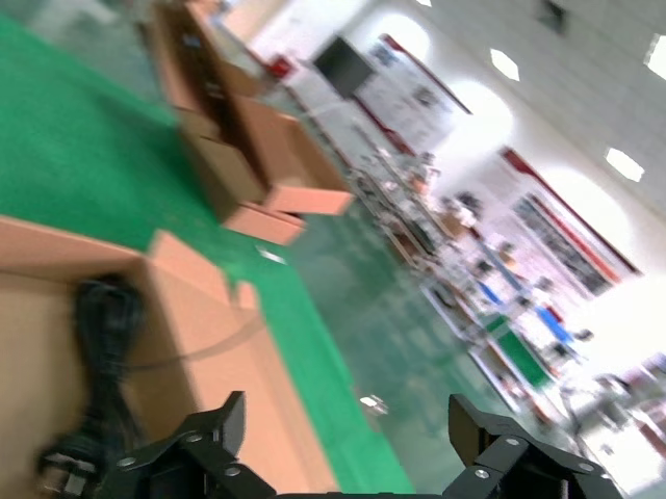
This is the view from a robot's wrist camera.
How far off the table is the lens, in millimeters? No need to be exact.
It's 279 millimeters up.
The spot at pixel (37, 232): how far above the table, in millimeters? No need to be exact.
It's 49 millimeters up.
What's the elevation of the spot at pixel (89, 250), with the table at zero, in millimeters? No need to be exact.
It's 43 millimeters up.
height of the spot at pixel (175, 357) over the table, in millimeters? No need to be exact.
Its height is 46 millimeters.
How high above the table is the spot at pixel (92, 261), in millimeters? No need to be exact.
It's 32 millimeters up.
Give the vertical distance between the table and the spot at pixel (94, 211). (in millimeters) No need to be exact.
It's 0 millimeters up.
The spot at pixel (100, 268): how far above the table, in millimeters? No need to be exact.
Its height is 26 millimeters.
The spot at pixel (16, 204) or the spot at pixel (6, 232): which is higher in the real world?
It's the spot at pixel (6, 232).
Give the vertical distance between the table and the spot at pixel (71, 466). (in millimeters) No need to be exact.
It's 34 millimeters up.
